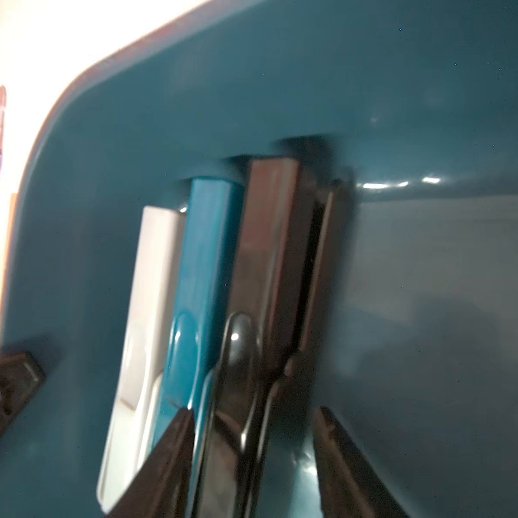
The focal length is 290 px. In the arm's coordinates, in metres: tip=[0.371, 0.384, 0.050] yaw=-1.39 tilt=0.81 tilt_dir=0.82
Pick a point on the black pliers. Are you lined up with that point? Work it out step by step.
Black pliers: at (268, 269)
Where the gripper would land, going straight down: (259, 421)
Gap right in the image ~ 0.006 m
Gap up in the image ~ 0.048 m
Image right, in the arm's axes = (cos(yaw), sin(yaw)) = (cos(-1.39), sin(-1.39)) = (0.180, -0.984)
Image up, in the arm's axes = (-sin(yaw), cos(yaw)) = (0.984, 0.180)
Move = gap right * image right + gap up * image up = 0.006 * (0.180, -0.984) + 0.048 * (0.984, 0.180) = (0.048, 0.003) m
Target = tip + move = (0.371, 0.384) + (0.048, 0.003) = (0.419, 0.387) m
Distance to move = sqrt(0.048**2 + 0.003**2) = 0.048 m
Lined up (within 0.02 m)? 0.048 >= 0.02, so no
